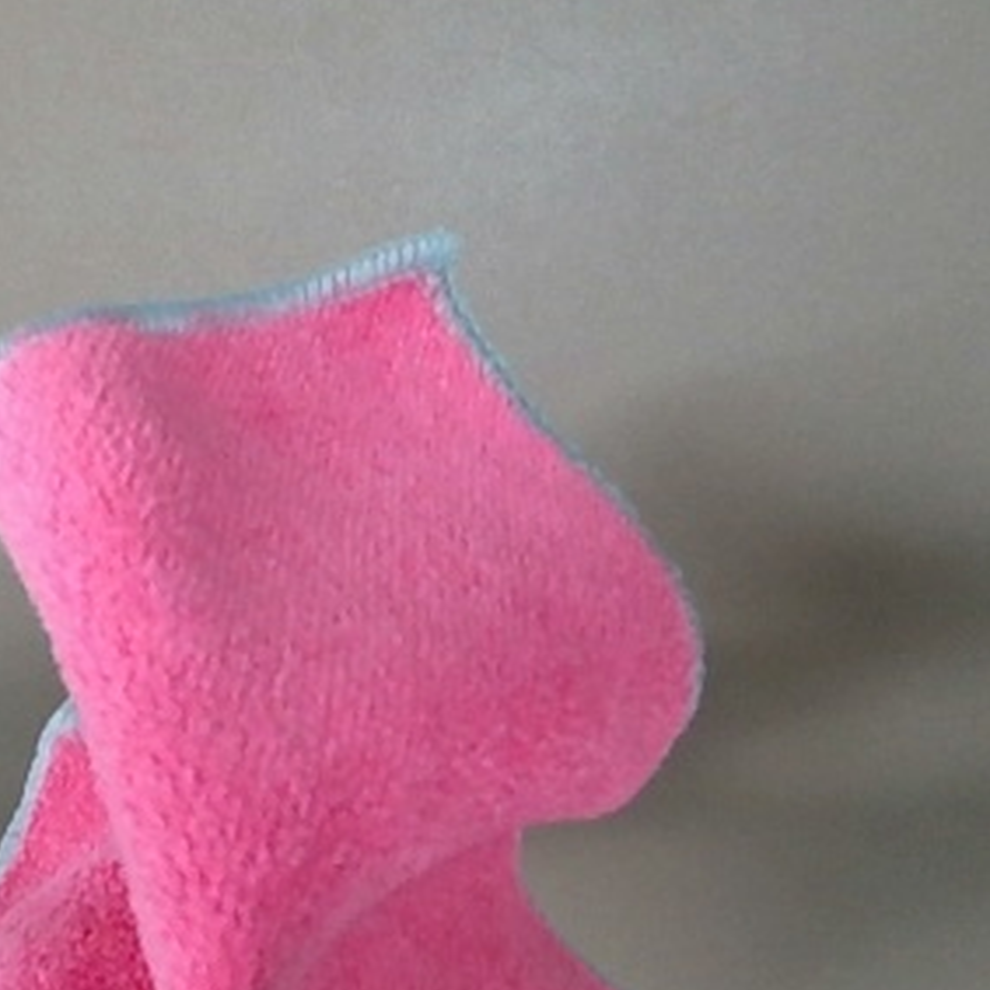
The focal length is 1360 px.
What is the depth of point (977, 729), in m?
0.393
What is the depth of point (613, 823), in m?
0.434
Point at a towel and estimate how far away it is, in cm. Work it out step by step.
Pixel: (369, 634)
Opposite edges: (41, 746), (667, 749)
Size in the image = sqrt((667 - 41)^2 + (749 - 746)^2) = 626 px
True size: about 8.5 cm
Depth = focal length * true size / size in the image = 1360 * 8.5 / 626 = 18.5 cm
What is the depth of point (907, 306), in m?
0.370
